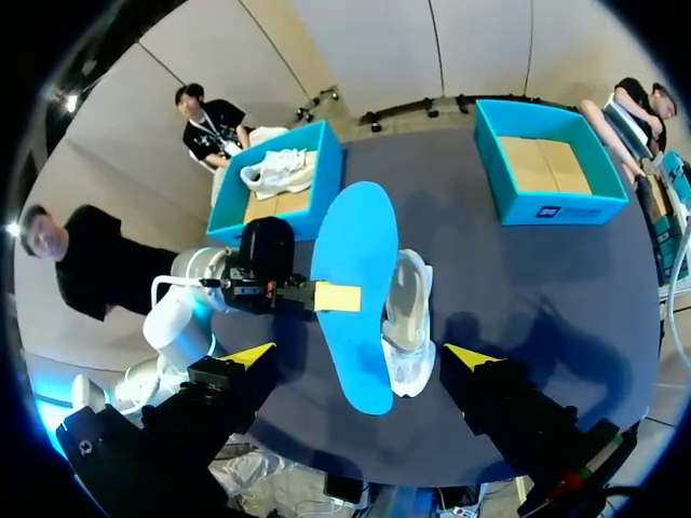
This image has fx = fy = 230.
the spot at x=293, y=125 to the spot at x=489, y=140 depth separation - 63.7 inches
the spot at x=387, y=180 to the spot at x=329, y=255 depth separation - 13.8 inches
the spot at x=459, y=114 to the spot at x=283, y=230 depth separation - 47.3 inches
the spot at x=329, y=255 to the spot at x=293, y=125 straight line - 95.8 inches
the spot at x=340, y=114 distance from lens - 72.4 inches
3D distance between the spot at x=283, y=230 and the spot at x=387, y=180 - 15.8 inches
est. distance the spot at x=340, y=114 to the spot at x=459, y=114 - 43.3 inches
